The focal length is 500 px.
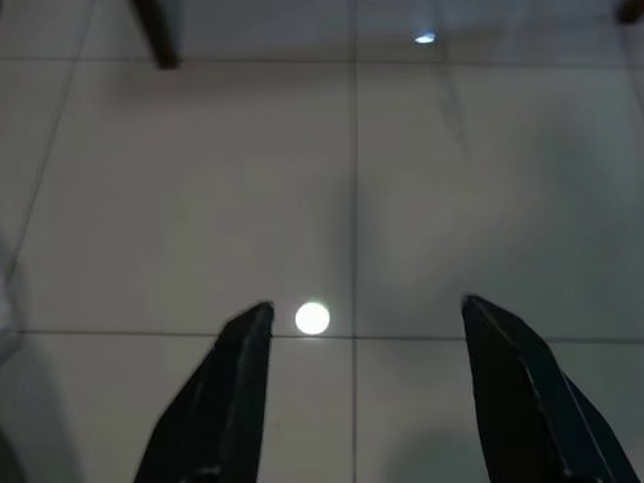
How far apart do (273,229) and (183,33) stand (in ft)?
1.579

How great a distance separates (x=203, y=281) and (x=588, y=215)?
0.661 meters

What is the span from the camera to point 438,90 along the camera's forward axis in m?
0.961

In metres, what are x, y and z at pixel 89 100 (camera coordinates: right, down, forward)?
(-0.442, -0.268, 0.967)

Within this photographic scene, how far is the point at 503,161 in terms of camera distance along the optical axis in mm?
896

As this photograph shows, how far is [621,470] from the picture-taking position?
0.068 metres

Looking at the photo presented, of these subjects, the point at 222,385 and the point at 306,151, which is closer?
the point at 222,385

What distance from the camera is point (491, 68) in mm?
980

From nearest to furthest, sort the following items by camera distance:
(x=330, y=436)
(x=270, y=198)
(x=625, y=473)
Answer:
1. (x=625, y=473)
2. (x=330, y=436)
3. (x=270, y=198)

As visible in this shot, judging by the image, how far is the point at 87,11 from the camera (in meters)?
1.064

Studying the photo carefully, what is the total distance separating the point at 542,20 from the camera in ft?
3.380

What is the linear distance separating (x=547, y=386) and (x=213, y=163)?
2.861 ft

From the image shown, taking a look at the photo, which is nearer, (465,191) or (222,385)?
(222,385)

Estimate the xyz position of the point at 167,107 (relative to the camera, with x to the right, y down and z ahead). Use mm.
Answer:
(-291, -252, 955)

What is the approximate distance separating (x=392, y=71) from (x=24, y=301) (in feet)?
2.521

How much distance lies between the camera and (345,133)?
0.926 meters

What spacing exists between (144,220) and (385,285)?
0.422 m

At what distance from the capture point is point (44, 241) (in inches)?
33.55

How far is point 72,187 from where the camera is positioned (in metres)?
0.891

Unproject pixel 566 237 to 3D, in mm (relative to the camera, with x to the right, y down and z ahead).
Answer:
(414, -6, 847)

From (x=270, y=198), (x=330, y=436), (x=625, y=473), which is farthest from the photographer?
(x=270, y=198)

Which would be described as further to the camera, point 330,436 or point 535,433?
point 330,436

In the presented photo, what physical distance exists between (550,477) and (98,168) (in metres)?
0.955
